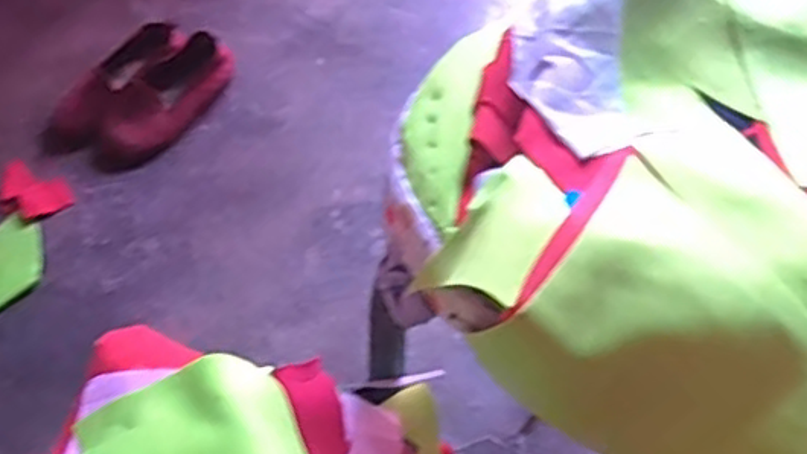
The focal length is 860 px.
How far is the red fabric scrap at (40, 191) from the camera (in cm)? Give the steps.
Edges: (2, 172), (73, 204)
Physical size across the view ≈ 9.2 cm
Size in pixels = √((73 - 2)² + (204 - 172)²) = 78 px
Distance from the camera = focal length × physical size / size in pixels = 860 × 9.2 / 78 = 101.4 cm
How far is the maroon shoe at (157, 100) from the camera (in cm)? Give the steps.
Edges: (101, 157), (225, 45)
Physical size across the view ≈ 20.4 cm
Size in pixels = √((225 - 101)² + (157 - 45)²) = 167 px
Distance from the camera = focal length × physical size / size in pixels = 860 × 20.4 / 167 = 105.1 cm
